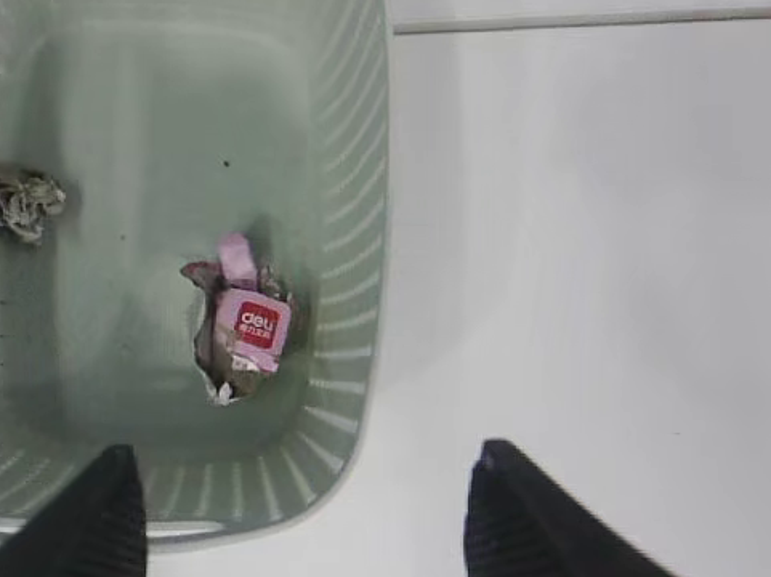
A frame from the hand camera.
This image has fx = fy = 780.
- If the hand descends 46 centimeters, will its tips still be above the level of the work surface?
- No.
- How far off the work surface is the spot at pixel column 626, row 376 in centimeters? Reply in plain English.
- It's 0 centimeters up.
